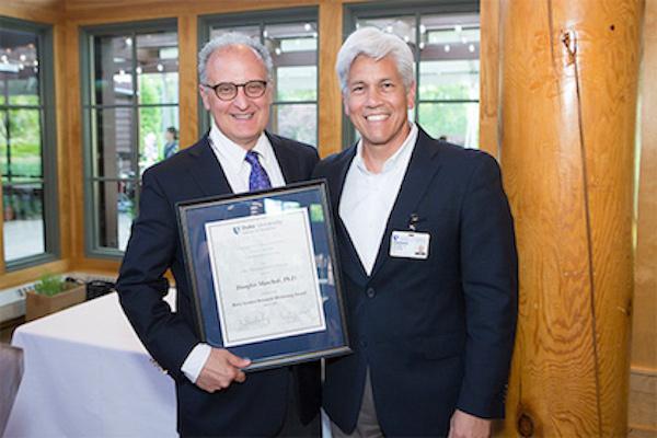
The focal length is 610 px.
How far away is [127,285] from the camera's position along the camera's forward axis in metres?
1.52

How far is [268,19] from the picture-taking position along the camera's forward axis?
16.1 ft

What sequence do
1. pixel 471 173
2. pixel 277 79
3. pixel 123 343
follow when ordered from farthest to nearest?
pixel 277 79, pixel 123 343, pixel 471 173

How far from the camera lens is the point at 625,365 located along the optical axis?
126 centimetres

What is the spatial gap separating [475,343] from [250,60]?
908mm

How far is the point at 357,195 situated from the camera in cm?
154

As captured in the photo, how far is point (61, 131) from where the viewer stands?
5.72 m

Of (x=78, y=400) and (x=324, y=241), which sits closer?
(x=324, y=241)

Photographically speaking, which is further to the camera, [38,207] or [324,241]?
[38,207]

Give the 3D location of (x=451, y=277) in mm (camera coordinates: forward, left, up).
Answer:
(1421, -288, -137)

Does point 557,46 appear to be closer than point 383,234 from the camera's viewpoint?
Yes

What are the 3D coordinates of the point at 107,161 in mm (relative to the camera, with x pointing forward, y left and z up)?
(5840, 2118, 552)

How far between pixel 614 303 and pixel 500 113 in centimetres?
46

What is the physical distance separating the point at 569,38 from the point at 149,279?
1095 mm

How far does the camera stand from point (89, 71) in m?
5.72

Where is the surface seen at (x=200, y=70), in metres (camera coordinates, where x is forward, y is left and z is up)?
(1.65, 0.35, 0.40)

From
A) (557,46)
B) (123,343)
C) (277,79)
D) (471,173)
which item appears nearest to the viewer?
(557,46)

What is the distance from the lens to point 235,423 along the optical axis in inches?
62.0

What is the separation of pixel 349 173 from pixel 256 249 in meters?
0.33

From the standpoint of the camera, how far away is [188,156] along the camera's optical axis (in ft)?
5.23

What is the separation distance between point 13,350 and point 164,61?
3.85 meters

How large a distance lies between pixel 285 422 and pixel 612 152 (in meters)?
1.03

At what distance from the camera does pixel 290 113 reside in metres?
4.98
